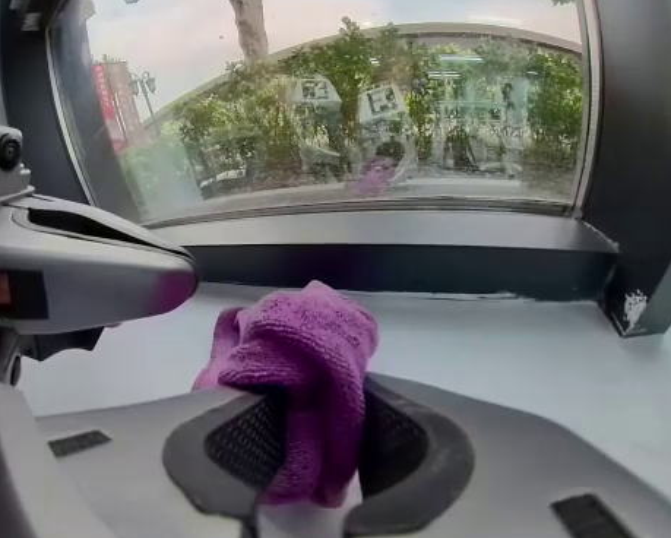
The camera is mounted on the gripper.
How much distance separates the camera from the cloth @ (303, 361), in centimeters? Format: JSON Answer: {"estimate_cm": 7.8}
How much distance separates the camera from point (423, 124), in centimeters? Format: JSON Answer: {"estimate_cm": 17.9}
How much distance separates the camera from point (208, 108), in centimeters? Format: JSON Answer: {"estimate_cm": 21.2}
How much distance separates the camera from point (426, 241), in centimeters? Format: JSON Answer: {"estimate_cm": 15.4}
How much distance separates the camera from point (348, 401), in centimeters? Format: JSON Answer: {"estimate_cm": 7.8}
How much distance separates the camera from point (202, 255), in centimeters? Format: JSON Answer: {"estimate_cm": 22.2}
